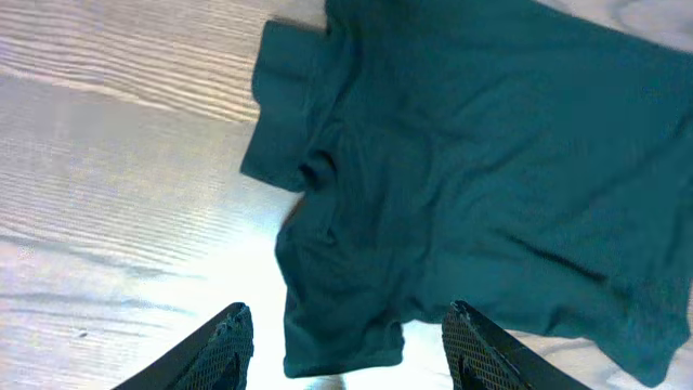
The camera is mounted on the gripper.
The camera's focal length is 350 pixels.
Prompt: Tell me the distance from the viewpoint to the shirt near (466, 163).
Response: I'd say 438 mm.

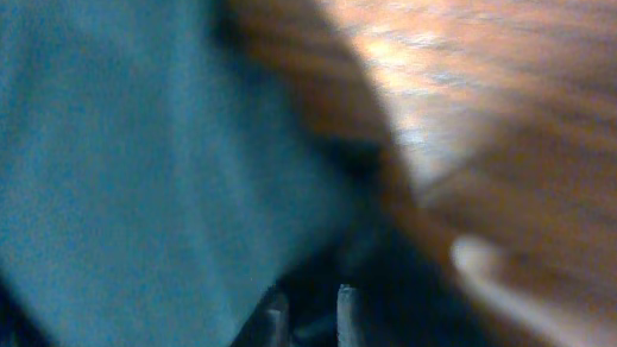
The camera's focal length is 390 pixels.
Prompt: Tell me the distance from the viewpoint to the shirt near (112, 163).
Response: I'd say 156 mm.

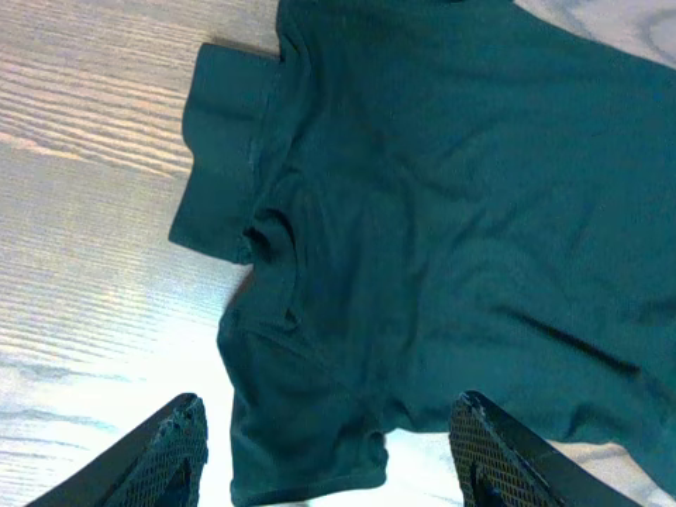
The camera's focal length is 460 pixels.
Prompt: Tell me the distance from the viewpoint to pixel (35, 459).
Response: I'd say 407 mm.

